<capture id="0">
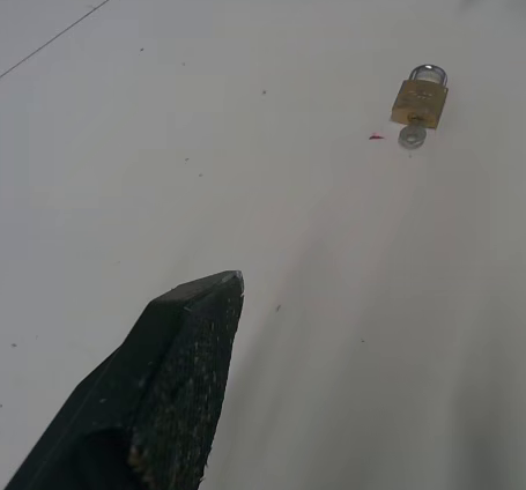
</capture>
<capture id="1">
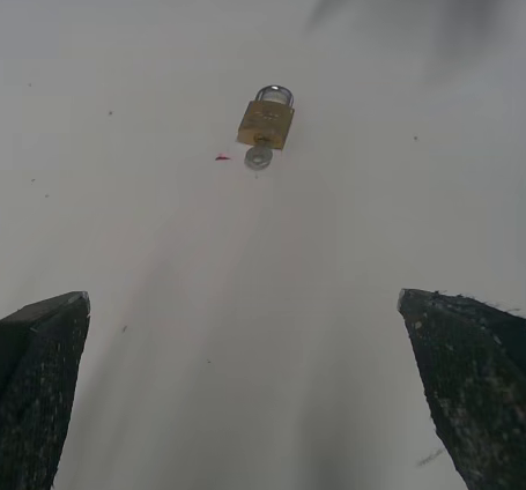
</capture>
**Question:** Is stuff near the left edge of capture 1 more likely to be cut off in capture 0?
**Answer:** no

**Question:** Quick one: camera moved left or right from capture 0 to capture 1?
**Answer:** right

